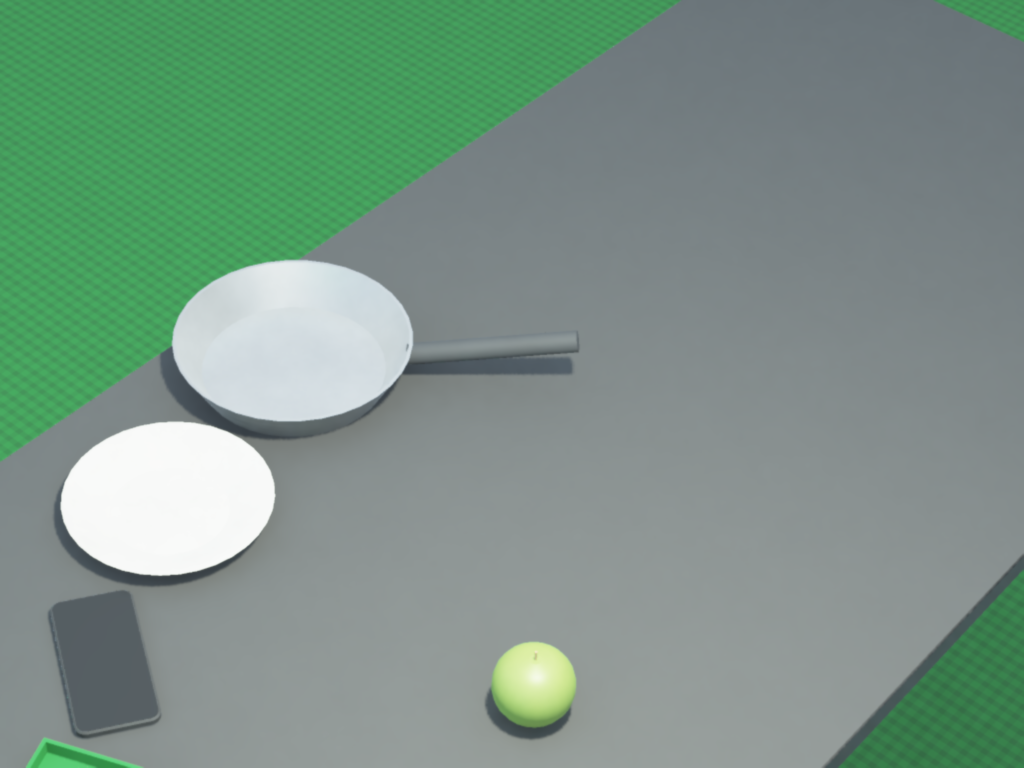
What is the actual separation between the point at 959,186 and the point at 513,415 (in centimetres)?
64.2

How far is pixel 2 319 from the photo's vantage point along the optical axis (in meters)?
3.633

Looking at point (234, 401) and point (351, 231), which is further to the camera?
point (351, 231)

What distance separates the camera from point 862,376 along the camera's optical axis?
2.341 m

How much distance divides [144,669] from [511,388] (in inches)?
19.82

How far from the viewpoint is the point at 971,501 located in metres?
2.217

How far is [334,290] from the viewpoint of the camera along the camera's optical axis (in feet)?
7.773

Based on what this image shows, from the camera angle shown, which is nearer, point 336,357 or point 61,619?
point 61,619

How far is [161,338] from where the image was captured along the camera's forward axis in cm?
361.6

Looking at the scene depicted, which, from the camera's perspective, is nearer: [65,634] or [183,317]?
[65,634]

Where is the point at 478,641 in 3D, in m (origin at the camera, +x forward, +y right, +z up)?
(2.062, -0.030, -0.233)

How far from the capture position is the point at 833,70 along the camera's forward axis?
107.66 inches

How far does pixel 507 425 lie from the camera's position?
2268 mm

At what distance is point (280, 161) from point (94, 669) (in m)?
2.051

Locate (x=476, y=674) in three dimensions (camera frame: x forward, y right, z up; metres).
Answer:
(2.034, -0.032, -0.260)

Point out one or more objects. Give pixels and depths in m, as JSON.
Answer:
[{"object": "pan", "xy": [313, 346], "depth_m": 2.335}]

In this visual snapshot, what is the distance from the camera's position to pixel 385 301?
7.675ft

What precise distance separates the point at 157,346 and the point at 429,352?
1.410m
